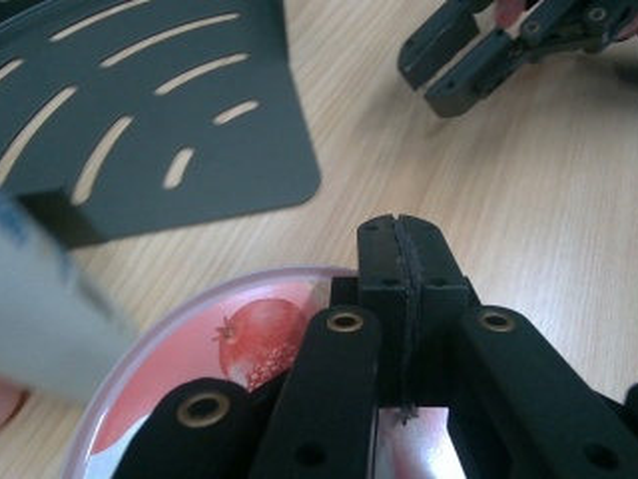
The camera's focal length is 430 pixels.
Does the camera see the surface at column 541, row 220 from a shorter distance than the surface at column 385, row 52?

yep

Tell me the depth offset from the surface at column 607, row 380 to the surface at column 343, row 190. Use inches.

1.9 inches

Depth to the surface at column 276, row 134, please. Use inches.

9.0 inches

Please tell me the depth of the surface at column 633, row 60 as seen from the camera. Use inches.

10.3 inches

